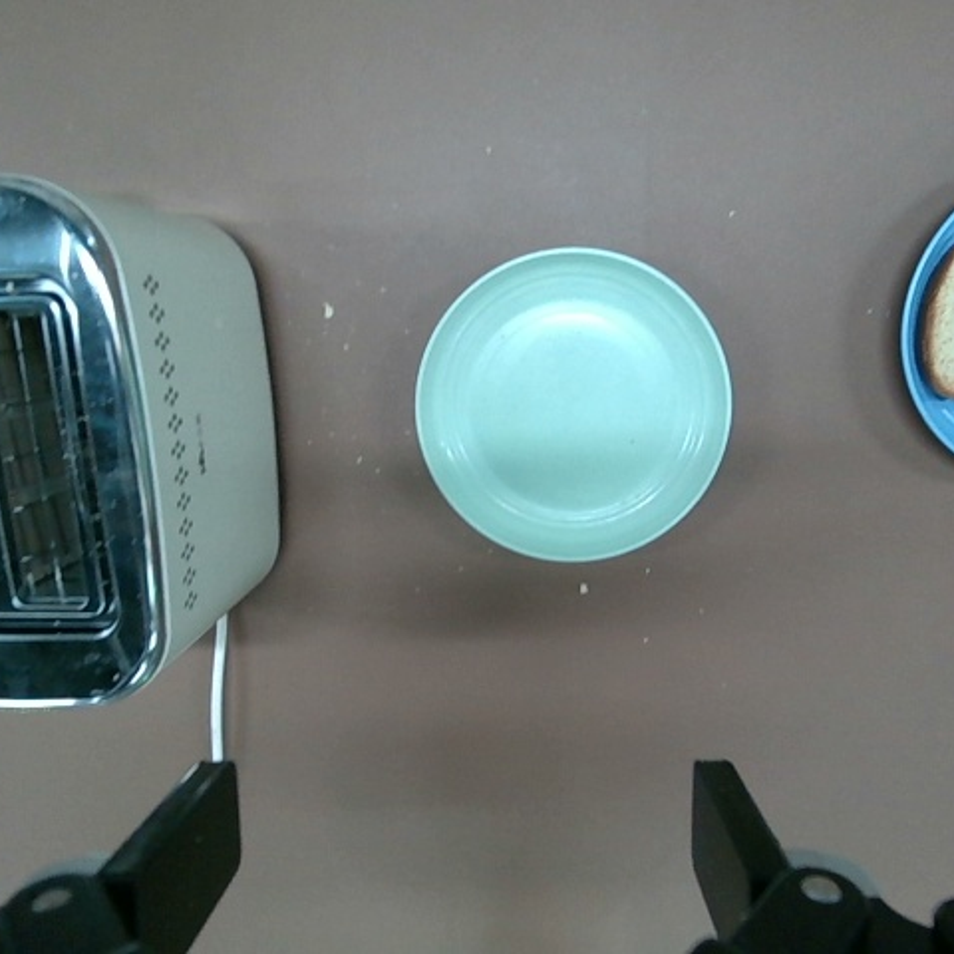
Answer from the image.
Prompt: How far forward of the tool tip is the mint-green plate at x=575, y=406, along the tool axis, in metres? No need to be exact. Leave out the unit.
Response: 0.35

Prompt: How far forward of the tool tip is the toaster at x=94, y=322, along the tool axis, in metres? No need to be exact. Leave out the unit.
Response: 0.18

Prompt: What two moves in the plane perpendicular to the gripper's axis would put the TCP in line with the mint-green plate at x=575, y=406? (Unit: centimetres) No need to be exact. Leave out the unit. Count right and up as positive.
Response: 5, 8

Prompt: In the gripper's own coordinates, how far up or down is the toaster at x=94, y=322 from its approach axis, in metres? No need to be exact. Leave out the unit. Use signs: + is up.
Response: 0.12

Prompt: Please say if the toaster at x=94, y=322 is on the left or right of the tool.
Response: left

